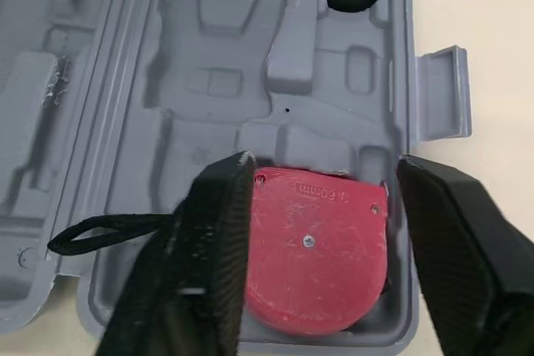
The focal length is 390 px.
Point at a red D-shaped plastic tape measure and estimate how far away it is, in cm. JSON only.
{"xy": [317, 243], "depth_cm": 14.2}
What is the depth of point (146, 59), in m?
0.159
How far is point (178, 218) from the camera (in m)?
0.070
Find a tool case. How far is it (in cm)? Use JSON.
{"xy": [127, 19], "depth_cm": 16.1}
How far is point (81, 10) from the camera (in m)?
0.174
